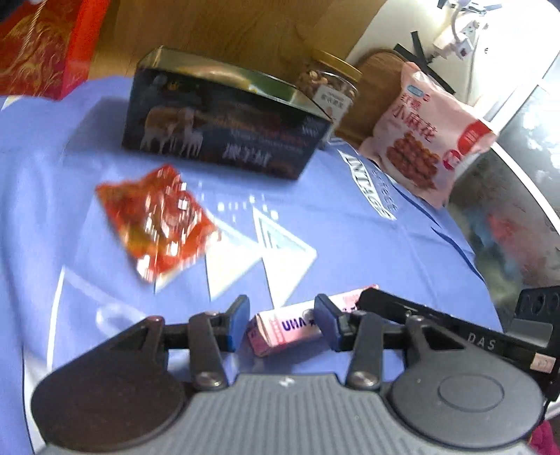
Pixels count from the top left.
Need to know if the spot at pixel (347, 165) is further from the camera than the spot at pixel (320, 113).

Yes.

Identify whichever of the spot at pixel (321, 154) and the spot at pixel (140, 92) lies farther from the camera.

Given the spot at pixel (321, 154) and the spot at pixel (140, 92), the farther one from the lens is the spot at pixel (321, 154).

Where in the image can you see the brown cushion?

No brown cushion in view, so I can't say.

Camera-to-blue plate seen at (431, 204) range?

I don't see the blue plate anywhere in the frame.

